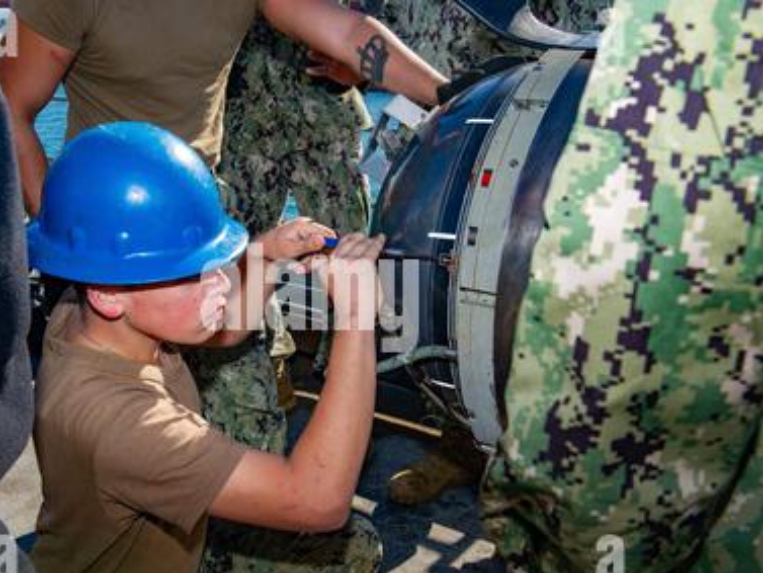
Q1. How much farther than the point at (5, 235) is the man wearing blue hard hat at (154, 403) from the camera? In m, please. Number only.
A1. 0.36

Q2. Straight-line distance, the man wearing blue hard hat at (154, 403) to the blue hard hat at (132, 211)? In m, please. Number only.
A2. 0.27

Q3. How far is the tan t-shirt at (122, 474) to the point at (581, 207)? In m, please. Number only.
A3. 0.73

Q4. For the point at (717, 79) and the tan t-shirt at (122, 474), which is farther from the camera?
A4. tan t-shirt at (122, 474)

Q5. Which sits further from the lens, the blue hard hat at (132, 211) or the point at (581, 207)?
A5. blue hard hat at (132, 211)

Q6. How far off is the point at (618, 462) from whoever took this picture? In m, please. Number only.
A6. 1.69

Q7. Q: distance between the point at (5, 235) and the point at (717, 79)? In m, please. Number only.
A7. 0.80

